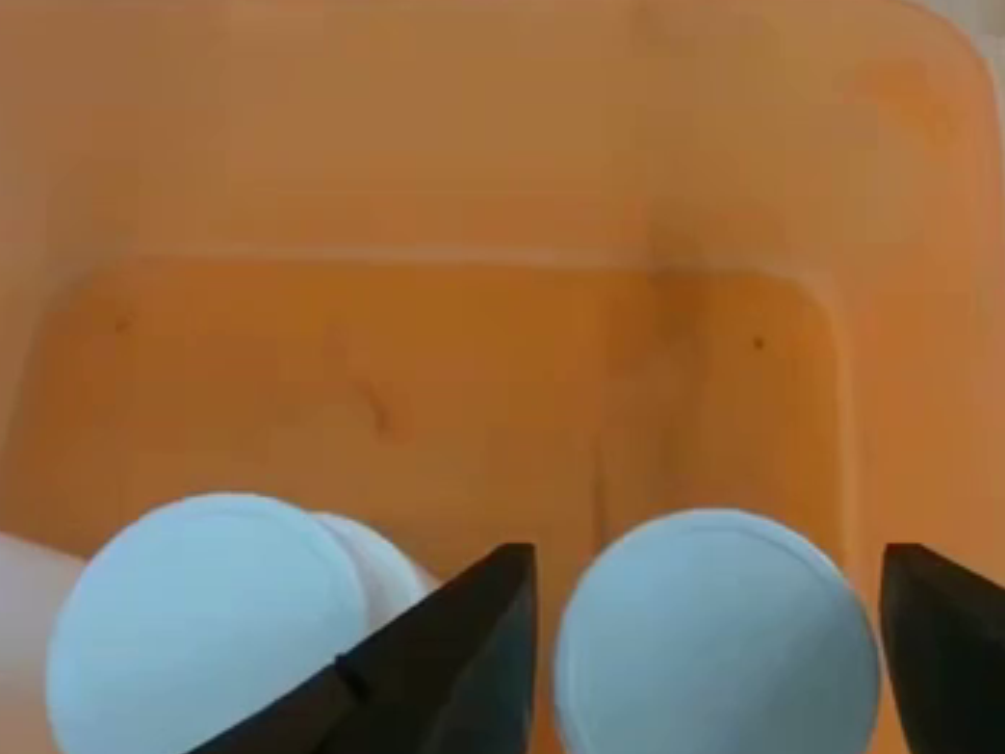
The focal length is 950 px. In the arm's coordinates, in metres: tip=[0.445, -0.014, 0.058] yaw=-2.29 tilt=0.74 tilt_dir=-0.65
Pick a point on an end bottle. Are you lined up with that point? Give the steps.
End bottle: pixel (714, 674)
Where the gripper would land if lowered vertically: (730, 598)
Error right in the picture ≈ -0.002 m
Error up in the picture ≈ -0.010 m
Picture right, in the arm's axes = (cos(yaw), sin(yaw)) = (cos(-2.29), sin(-2.29)) = (-0.659, -0.752)
Picture up, in the arm's axes = (-sin(yaw), cos(yaw)) = (0.752, -0.659)
Move = error right * picture right + error up * picture up = -0.002 * (-0.659, -0.752) + (-0.010) * (0.752, -0.659) = (-0.006, 0.008) m
Goal = tip + move = (0.445, -0.014) + (-0.006, 0.008) = (0.439, -0.006) m
Length of the move = sqrt((-0.006)^2 + 0.008^2) = 0.010 m
Lined up (within 0.02 m)? 0.010 < 0.02, so yes
